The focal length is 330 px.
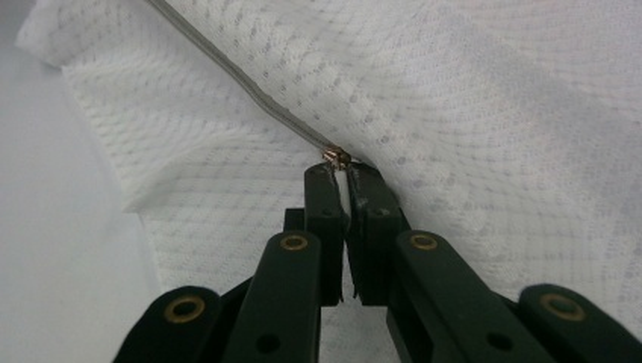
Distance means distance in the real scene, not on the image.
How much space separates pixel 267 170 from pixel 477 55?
0.089 meters

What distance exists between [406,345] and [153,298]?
0.102m

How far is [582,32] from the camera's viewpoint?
0.382 feet

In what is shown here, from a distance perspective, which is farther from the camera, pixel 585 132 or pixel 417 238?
pixel 585 132

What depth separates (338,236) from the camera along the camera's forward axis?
0.248 feet

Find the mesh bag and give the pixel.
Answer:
(468, 97)

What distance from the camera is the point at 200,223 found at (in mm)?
130

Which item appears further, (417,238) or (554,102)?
(554,102)

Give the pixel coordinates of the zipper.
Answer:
(243,83)

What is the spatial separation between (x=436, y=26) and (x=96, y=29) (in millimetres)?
160

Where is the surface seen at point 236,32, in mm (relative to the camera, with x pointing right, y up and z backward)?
(-25, 44, -98)

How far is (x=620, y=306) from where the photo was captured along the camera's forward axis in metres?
0.091

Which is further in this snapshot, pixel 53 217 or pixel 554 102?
pixel 53 217

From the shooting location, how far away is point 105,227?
0.460 feet

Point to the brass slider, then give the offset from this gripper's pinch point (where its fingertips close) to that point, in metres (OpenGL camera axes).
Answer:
(336, 156), offset (-0.004, 0.014, 0.010)

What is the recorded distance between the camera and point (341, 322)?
92 millimetres

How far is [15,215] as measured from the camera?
15.3cm

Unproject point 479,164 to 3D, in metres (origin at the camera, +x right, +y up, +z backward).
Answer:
(0.054, 0.006, -0.111)

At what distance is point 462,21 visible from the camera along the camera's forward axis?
0.419ft

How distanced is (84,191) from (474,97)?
16.9cm
